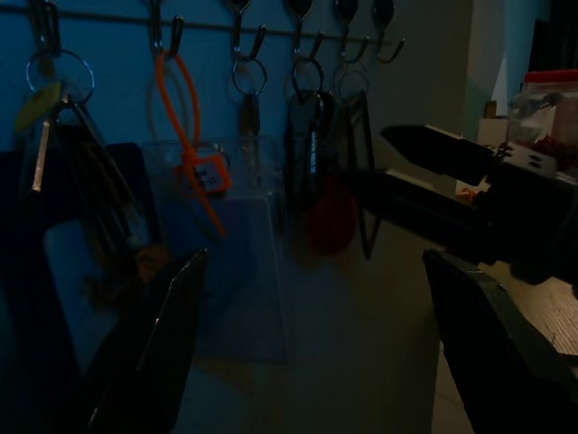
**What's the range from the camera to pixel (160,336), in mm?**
72 mm from the camera.

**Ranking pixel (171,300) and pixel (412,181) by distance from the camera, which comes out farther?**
My answer is pixel (412,181).

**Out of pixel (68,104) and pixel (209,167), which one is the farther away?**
The more distant is pixel (209,167).

